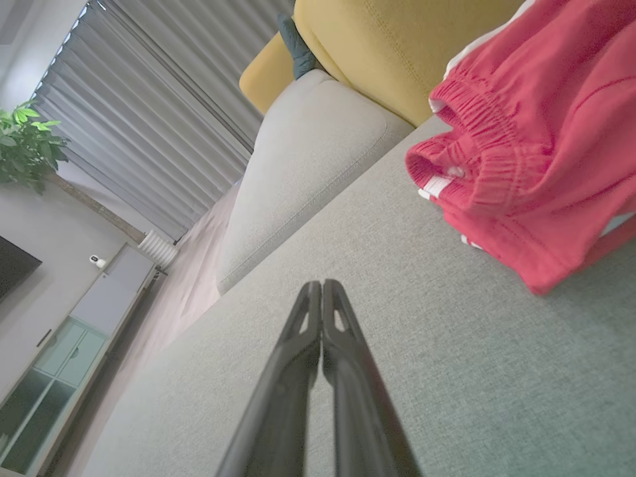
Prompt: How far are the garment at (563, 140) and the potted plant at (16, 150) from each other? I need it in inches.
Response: 155.7

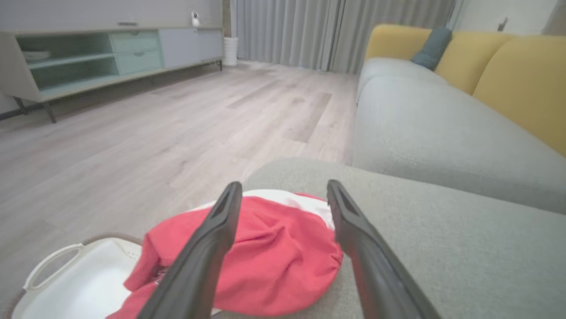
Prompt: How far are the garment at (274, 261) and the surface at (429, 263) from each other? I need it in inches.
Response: 6.7

